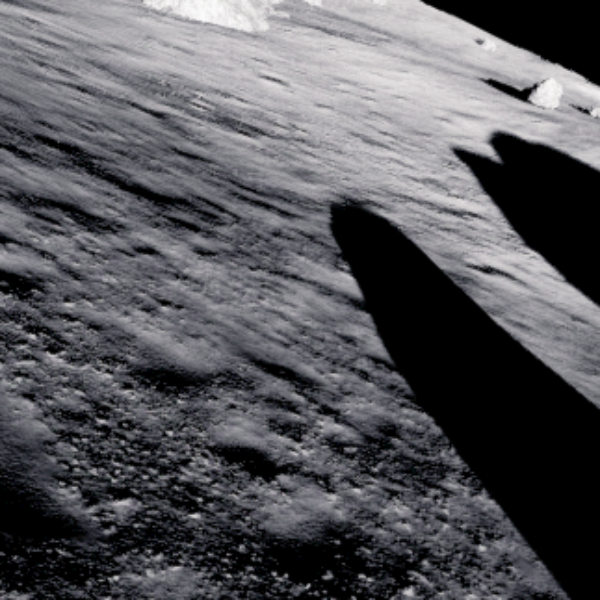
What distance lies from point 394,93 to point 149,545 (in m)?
32.4

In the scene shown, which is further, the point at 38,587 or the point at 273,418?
the point at 273,418

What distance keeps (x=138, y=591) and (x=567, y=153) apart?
1334 inches

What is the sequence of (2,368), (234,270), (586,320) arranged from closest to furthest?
(2,368), (234,270), (586,320)

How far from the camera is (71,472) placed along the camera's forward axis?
166 inches

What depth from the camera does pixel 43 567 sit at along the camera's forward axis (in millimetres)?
3464

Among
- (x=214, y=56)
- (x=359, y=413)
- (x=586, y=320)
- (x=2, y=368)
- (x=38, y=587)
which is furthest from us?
(x=214, y=56)

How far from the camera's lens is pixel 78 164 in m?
10.4

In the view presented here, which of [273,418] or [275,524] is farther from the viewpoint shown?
[273,418]

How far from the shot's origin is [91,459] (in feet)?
14.6

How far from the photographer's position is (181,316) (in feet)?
23.9

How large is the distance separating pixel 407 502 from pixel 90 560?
338 cm

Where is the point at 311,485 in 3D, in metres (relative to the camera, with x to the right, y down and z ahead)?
(0.06, 1.64, 5.65)

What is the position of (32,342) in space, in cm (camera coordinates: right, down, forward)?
(-249, 39, 530)

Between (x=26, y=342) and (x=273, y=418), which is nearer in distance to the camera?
(x=26, y=342)

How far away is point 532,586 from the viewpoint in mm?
5907

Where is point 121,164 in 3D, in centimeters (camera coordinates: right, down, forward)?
(-368, -281, 1164)

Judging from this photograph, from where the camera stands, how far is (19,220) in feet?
24.2

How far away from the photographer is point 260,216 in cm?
1294

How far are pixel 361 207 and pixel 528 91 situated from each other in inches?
1039

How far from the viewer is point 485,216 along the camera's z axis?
22653 mm

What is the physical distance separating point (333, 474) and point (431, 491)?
120 cm

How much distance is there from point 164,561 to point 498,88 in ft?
141
